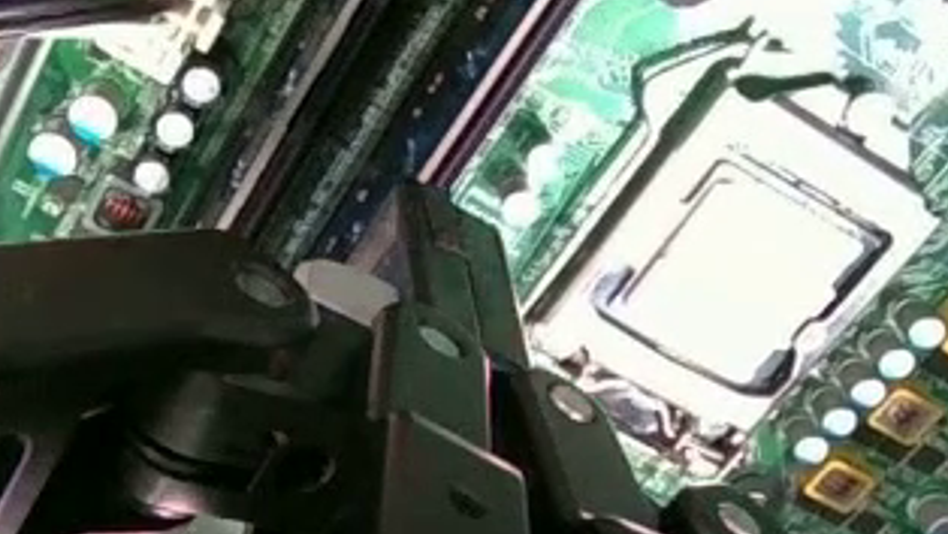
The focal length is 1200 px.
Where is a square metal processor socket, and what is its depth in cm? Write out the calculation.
Pixel: (741, 245)
Endpoints: (638, 387), (833, 129)
Apparent size = √((833 - 638)² + (387 - 129)²) = 323 px
Actual size ≈ 5.5 cm
Depth = focal length × actual size / apparent size = 1200 × 5.5 / 323 = 20.4 cm
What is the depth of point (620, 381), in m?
0.219
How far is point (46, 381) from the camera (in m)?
0.094
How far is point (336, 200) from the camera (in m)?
0.201
